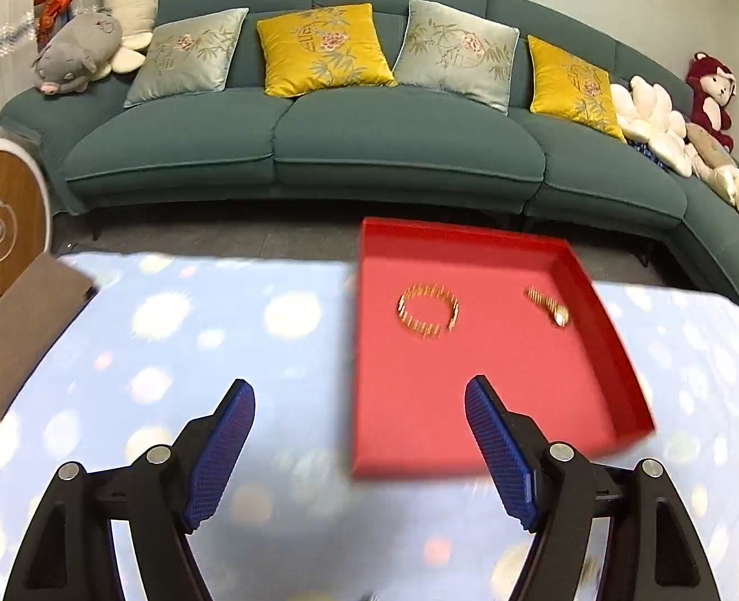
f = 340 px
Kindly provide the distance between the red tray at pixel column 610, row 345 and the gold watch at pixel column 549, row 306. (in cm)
8.4
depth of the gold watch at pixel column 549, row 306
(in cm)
33.1
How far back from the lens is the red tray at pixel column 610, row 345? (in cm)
26.3
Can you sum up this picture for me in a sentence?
Two gripper jaws reach over a table where a red tray holds two gold-coloured pieces that look like jewellery, with a curved green sofa behind.
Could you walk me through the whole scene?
A table with a light blue cloth stands in front of a long, curved dark green sofa lined with cushions and plush toys. On the table is an open red tray with two gold-coloured items inside, and a pair of black gripper arms with blue pads reaches in from the bottom.
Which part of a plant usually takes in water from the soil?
The roots
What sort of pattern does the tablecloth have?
Pale dots on light blue
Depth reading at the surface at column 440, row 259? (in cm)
36.7
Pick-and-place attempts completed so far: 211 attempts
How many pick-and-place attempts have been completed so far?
211 attempts
